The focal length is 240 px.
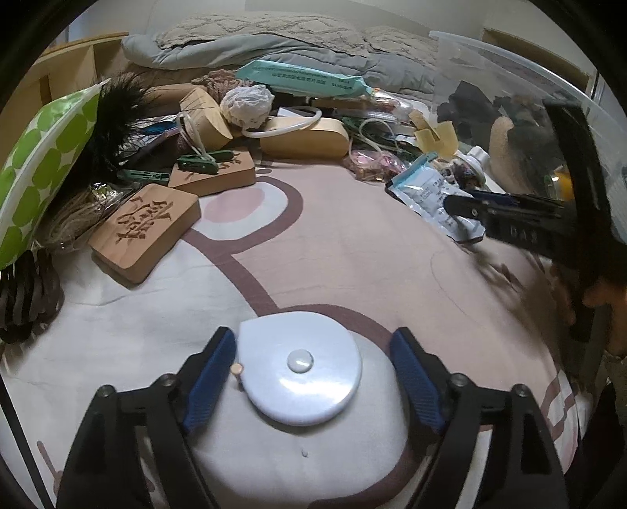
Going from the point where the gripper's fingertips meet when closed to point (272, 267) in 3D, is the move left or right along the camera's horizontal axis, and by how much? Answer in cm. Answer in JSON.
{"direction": "left", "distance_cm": 2.1}

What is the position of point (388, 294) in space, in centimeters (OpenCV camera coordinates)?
(4.2, 1.4, 12.6)

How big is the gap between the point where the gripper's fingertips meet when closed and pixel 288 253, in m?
0.05

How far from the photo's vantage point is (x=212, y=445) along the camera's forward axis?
7.1 cm

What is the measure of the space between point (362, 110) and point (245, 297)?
21.9 cm

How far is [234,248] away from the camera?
0.456 feet

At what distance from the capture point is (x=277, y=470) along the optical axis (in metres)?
0.07

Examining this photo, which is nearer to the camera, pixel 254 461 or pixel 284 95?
pixel 254 461

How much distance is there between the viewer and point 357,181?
0.651 ft

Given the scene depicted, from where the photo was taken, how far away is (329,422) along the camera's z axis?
8.3 cm

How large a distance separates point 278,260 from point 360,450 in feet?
0.35

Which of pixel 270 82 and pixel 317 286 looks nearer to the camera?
pixel 317 286

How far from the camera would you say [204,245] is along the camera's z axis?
0.14 metres

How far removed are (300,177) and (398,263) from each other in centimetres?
11.1

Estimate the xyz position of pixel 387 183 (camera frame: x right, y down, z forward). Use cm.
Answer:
(6.8, -7.6, 19.9)

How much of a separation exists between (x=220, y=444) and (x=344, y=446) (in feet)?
0.16

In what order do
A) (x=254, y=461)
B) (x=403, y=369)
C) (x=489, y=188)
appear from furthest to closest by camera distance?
(x=489, y=188) → (x=403, y=369) → (x=254, y=461)

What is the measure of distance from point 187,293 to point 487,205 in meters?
0.20

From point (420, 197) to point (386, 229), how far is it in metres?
0.06

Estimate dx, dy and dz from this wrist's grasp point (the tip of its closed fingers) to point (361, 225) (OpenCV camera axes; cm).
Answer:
(3.4, -6.5, 3.0)

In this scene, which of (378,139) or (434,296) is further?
(378,139)

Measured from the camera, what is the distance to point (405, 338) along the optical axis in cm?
9.7

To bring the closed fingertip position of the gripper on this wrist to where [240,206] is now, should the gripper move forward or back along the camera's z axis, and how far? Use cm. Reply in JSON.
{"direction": "forward", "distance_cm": 3.4}

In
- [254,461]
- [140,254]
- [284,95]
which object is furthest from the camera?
[284,95]

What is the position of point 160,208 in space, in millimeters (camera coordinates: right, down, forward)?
(-103, -42, 139)

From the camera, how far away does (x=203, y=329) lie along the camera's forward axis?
0.10 meters

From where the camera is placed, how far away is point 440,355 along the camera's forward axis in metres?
0.10
